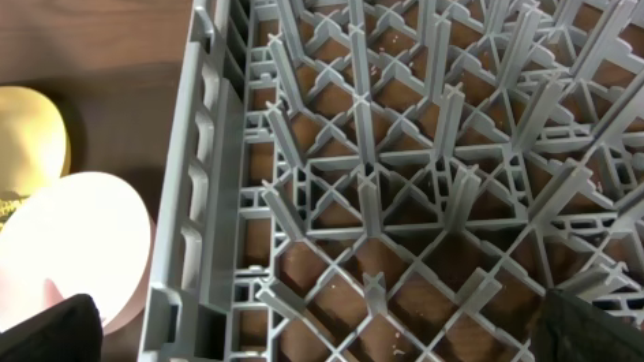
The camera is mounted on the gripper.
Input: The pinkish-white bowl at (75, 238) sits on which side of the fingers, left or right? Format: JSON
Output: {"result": "left"}
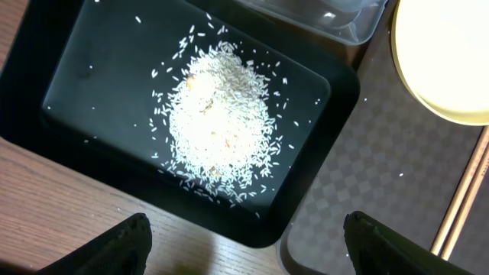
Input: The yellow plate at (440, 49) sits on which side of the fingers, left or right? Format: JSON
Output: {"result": "right"}
